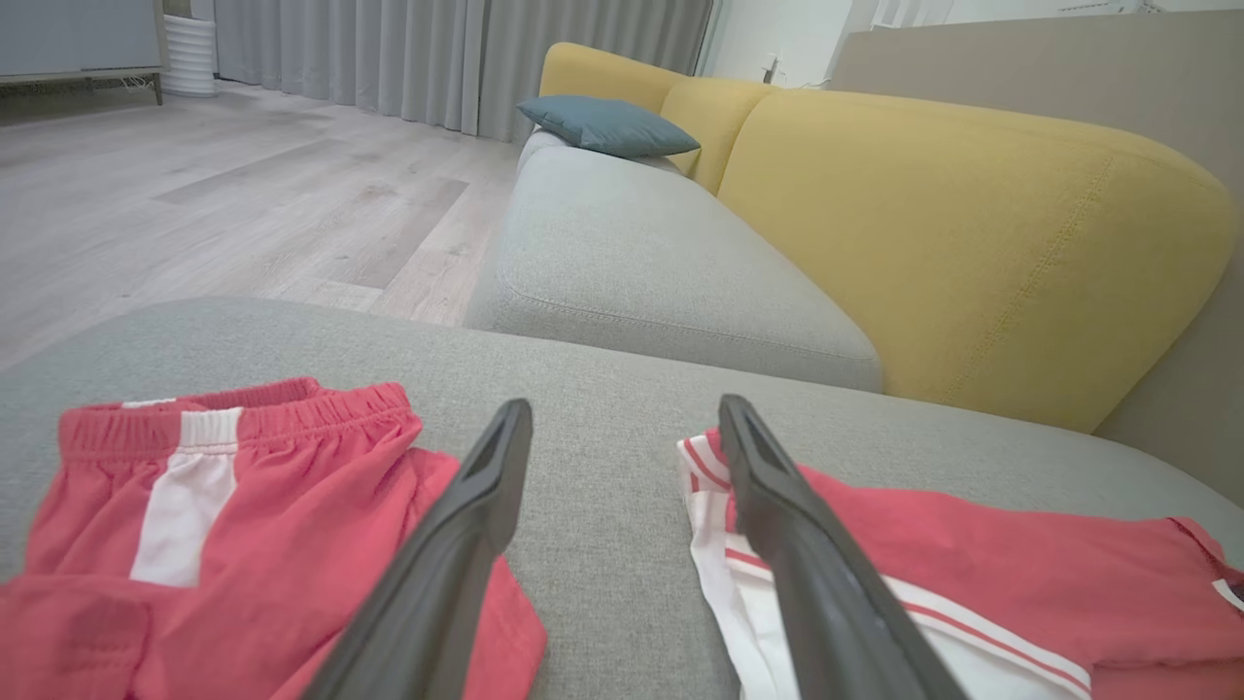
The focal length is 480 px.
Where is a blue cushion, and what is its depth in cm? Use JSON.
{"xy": [608, 125], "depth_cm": 147.9}
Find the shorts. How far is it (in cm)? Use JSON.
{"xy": [244, 505], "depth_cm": 15.8}
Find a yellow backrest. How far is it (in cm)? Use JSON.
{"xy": [972, 224], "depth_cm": 59.4}
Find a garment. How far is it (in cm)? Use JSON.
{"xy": [1019, 584], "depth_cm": 20.8}
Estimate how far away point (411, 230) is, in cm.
148.4
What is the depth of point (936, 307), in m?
0.625
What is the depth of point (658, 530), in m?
0.226
